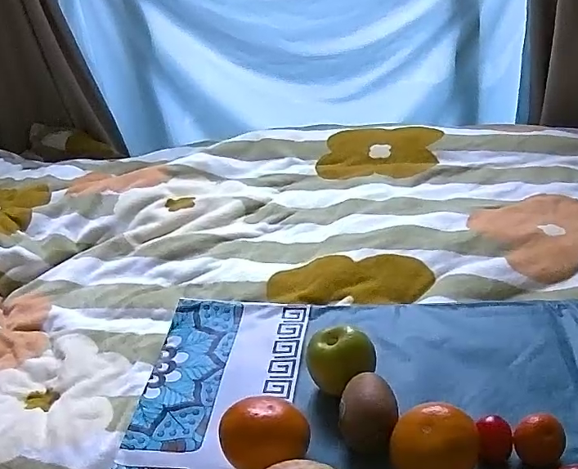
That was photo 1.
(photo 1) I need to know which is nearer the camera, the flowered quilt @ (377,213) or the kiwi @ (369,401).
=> The kiwi
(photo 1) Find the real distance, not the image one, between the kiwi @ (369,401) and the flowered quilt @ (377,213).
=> 752 mm
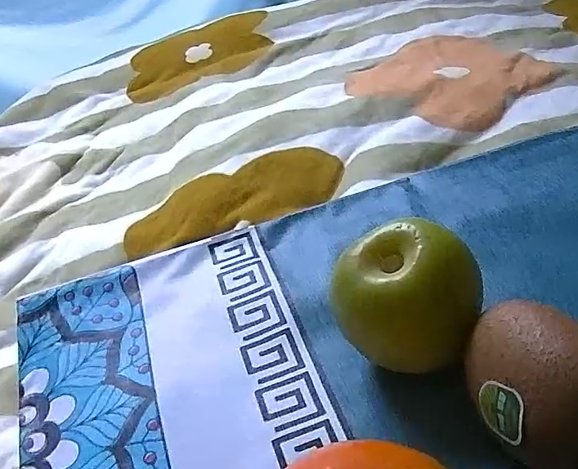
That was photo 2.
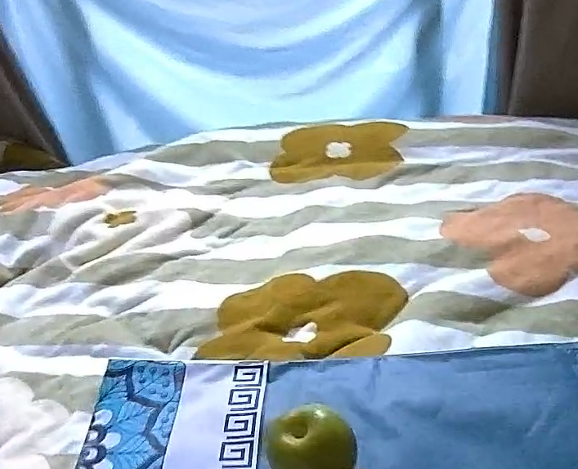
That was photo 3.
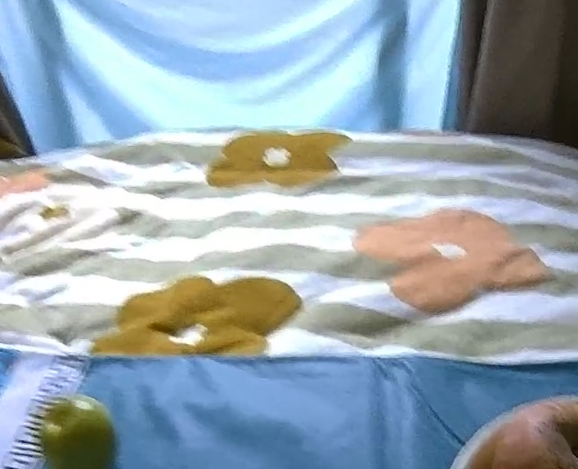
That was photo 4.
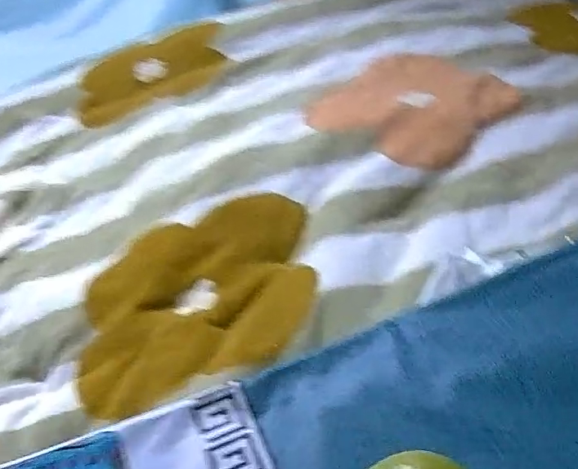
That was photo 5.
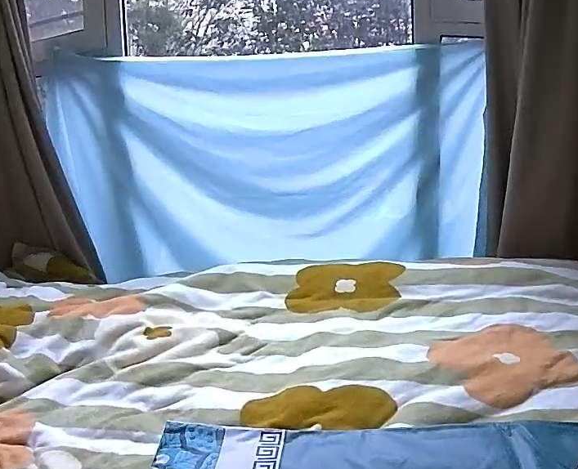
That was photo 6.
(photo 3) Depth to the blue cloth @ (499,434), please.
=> 366 mm
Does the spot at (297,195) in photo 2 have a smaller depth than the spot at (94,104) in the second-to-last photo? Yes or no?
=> Yes
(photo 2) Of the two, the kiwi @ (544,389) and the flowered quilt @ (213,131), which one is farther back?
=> The flowered quilt
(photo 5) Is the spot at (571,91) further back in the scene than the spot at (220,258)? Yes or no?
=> Yes
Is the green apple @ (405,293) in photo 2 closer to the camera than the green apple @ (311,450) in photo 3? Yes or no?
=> Yes
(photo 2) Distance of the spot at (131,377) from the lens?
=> 249 mm
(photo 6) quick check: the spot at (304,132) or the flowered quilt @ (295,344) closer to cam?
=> The flowered quilt @ (295,344)
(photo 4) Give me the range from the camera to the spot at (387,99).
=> 1659 mm
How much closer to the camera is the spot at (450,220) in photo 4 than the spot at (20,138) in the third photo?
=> 623 mm
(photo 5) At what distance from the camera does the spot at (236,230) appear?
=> 670 mm
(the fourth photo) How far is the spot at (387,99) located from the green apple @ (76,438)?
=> 1470 mm
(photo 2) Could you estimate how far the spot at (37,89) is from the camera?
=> 1145 mm
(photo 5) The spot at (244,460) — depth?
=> 255 mm
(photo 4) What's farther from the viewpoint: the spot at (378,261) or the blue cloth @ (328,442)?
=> The spot at (378,261)
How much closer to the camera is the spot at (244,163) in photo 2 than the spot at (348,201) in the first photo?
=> 456 mm
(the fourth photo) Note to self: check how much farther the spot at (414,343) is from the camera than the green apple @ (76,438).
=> 435 mm
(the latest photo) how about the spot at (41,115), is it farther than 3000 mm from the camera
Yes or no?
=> No
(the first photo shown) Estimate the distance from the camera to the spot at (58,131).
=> 1797 mm
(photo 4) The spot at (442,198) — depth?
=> 1084 mm
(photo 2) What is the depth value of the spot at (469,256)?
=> 207 mm
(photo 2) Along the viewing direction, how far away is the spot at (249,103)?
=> 877 mm
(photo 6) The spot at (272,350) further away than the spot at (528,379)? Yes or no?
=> Yes
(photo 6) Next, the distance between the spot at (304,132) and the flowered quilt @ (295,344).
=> 796 mm
